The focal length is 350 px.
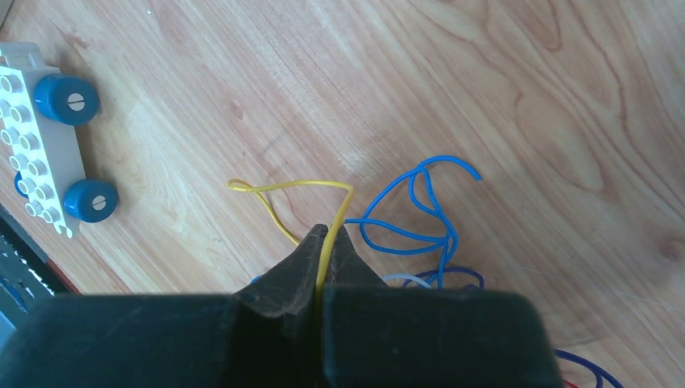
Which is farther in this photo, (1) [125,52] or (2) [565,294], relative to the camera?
(1) [125,52]

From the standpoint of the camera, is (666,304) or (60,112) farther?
(60,112)

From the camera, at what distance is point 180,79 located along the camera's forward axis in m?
0.175

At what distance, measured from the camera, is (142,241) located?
9.43 inches

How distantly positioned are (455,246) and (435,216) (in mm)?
16

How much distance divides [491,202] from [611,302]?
0.198 ft

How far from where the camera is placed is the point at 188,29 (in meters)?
0.162

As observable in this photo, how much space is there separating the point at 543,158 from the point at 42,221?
35.9 centimetres

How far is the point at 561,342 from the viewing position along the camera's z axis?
14.8 centimetres

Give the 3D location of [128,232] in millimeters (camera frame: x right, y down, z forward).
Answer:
(-148, 28, 242)

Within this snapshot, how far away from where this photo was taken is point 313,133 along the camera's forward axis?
0.516 ft

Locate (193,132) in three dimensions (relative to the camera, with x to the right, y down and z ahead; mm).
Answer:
(-78, -32, 184)

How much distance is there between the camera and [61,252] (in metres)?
0.291

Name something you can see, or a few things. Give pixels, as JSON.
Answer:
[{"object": "yellow cable", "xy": [299, 183]}]

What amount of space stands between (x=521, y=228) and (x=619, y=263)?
36 millimetres

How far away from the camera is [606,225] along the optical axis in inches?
4.92

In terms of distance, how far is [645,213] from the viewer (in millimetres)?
119

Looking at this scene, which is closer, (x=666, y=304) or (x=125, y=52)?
(x=666, y=304)
